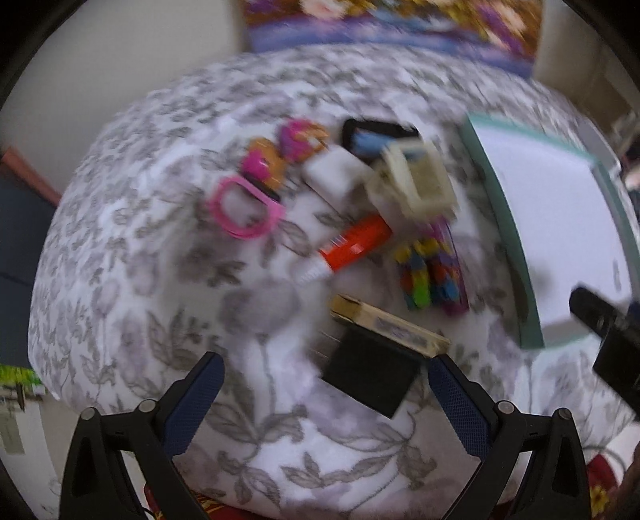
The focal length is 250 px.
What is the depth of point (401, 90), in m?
0.235
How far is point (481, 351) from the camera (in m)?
0.151
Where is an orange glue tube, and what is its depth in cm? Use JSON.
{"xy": [372, 232], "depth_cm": 16.3}
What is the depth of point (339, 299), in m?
0.157
